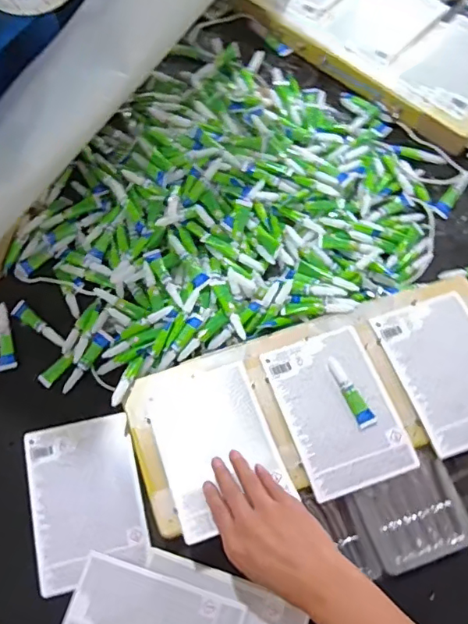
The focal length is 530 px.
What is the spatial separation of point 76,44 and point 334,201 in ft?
1.140

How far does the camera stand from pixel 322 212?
26.99 inches

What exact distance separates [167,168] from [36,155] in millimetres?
175

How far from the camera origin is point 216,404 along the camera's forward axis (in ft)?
1.841

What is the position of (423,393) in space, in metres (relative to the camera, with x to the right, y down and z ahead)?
(0.204, 0.088, 0.569)

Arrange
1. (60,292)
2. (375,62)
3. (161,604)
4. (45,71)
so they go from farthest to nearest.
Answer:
(375,62), (60,292), (45,71), (161,604)

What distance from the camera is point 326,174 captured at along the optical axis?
693mm

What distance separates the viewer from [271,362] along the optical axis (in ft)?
1.918

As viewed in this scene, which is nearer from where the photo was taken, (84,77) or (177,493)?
(177,493)

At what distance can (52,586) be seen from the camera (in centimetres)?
51.3

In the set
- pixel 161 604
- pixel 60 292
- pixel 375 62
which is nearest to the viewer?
pixel 161 604

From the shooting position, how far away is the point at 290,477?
52.2cm

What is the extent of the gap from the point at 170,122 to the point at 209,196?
5.21 inches

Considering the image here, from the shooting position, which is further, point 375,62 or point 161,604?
point 375,62

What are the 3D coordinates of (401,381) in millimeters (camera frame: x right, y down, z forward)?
(182, 76, 576)

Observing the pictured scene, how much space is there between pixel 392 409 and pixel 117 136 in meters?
0.512

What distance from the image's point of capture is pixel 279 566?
42.5 centimetres

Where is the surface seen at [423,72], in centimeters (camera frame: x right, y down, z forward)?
(26.6, -33.5, 76.7)

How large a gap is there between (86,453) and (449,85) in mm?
683

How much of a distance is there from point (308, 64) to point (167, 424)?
586 mm

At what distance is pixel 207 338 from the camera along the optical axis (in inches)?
23.77

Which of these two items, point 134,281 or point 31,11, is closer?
point 31,11

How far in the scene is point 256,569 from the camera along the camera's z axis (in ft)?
1.395
